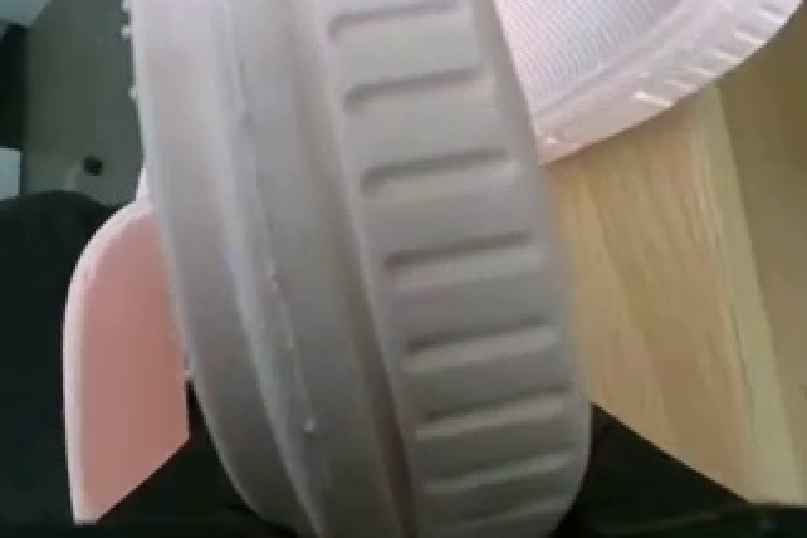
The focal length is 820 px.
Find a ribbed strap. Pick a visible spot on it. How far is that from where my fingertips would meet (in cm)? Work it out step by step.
Where the fingertips would meet: pixel (389, 358), depth ≈ 10.9 cm
Ribbed strap: pixel (370, 197), depth ≈ 6.3 cm
Ahead = object depth − fingertip depth = 6.3 − 10.9 = -4.6 cm
Right of the fingertips ≈ -0.6 cm
Down from the fingertips ≈ -2.0 cm
Straight-line distance = √(ahead² + right² + down²) = √((-4.6)² + (-0.6)² + (-2.0)²) = 5.1 cm
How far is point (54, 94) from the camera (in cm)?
350.8
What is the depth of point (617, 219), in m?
0.198
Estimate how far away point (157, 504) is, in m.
0.061
